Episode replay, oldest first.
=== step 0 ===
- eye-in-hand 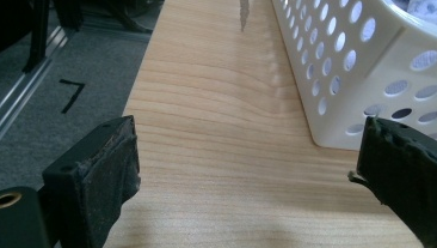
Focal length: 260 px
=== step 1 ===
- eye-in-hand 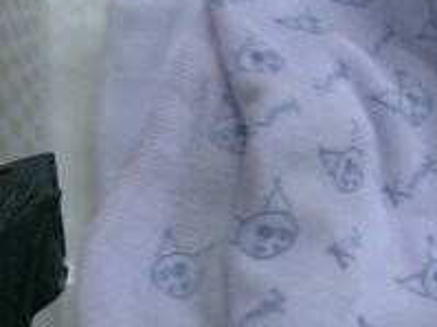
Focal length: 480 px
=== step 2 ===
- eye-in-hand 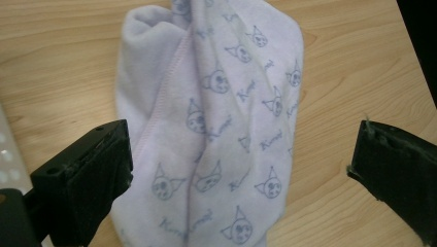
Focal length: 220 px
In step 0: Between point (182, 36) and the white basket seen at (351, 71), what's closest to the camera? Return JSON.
{"value": "white basket seen at (351, 71)"}
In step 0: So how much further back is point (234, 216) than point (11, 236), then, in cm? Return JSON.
{"value_cm": 7}
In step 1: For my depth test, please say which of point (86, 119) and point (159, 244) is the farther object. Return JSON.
{"value": "point (86, 119)"}
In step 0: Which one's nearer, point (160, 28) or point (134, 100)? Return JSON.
{"value": "point (134, 100)"}
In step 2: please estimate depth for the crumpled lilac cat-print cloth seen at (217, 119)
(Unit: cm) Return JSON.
{"value_cm": 18}
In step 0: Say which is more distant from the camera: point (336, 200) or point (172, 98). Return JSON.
{"value": "point (172, 98)"}
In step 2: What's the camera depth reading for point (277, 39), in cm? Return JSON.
{"value_cm": 25}
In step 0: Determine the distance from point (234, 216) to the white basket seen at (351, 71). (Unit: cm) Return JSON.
{"value_cm": 8}
